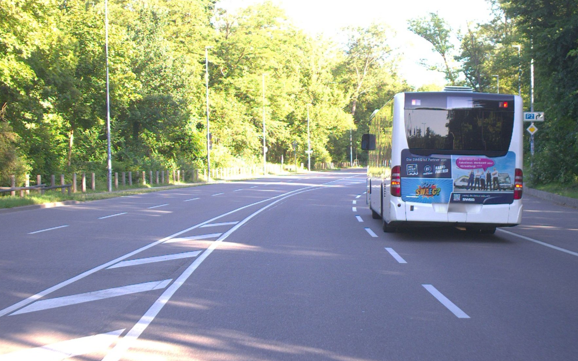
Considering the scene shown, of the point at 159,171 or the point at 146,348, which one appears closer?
the point at 146,348

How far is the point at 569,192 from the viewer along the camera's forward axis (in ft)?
159

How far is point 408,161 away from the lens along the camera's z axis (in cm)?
2069

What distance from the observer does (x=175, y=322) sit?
1102 cm

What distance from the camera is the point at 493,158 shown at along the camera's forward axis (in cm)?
2065

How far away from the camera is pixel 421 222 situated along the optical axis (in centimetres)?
2065

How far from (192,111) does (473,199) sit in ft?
194

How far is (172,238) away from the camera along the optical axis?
22.8m

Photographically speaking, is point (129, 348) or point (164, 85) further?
point (164, 85)

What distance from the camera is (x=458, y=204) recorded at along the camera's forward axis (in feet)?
67.7

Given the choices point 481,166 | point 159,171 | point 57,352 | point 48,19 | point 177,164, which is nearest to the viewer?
point 57,352

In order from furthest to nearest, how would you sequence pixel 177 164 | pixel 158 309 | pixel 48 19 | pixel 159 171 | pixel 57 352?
pixel 177 164
pixel 159 171
pixel 48 19
pixel 158 309
pixel 57 352

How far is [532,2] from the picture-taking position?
4767cm

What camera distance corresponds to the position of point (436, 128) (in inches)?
811

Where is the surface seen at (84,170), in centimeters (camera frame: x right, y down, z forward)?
(-1059, -50, 5791)

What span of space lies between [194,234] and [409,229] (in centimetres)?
500

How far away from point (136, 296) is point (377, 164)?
19613 mm

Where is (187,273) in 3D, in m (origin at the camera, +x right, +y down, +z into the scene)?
(-1.44, 1.30, 15.84)

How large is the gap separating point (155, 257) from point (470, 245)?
6.76 metres

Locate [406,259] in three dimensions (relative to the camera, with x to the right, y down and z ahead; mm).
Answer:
(1924, 1296, 18424)

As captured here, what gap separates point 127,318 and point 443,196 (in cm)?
1038

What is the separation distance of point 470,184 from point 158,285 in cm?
815

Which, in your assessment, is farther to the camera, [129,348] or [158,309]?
[158,309]
